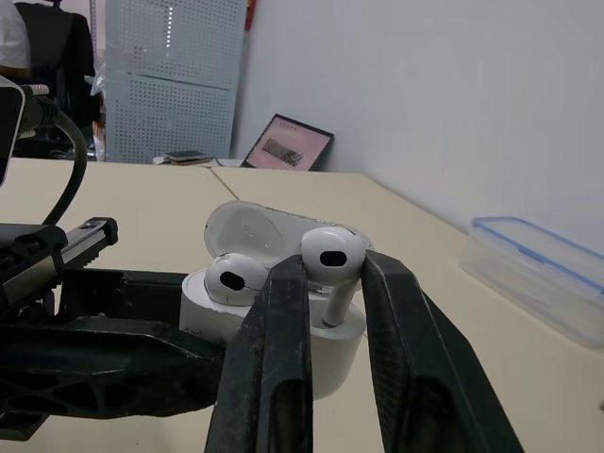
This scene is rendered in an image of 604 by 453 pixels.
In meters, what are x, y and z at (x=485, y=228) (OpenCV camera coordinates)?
(0.245, 0.001, 0.494)

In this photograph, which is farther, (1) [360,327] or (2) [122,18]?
(2) [122,18]

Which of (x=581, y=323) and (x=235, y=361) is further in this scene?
(x=581, y=323)

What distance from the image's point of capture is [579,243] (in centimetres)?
52.6

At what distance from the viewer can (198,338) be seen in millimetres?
102

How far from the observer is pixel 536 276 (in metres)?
0.443

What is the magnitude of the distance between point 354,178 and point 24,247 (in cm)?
75.9

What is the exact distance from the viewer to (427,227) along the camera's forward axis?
663 millimetres

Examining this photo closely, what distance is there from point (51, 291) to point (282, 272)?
8.8cm

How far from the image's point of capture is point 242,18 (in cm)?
125.3

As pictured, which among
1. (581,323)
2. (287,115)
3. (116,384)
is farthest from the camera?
(287,115)

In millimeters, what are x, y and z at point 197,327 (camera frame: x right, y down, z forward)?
(-30, 29, 107)

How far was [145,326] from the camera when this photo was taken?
0.099 m

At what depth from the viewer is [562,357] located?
1.267 feet

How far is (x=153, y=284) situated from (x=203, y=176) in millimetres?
554

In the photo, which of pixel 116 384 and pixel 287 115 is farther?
pixel 287 115

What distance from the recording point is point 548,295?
0.434 m

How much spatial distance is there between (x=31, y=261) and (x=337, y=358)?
0.314 ft

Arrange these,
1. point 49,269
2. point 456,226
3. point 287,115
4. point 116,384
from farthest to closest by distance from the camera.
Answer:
point 287,115 → point 456,226 → point 49,269 → point 116,384

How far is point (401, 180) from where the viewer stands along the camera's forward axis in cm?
80.3

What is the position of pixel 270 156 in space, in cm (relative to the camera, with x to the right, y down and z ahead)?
(-9.5, -21.0, 108.0)

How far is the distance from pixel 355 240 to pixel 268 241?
31 mm

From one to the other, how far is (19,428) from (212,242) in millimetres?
78
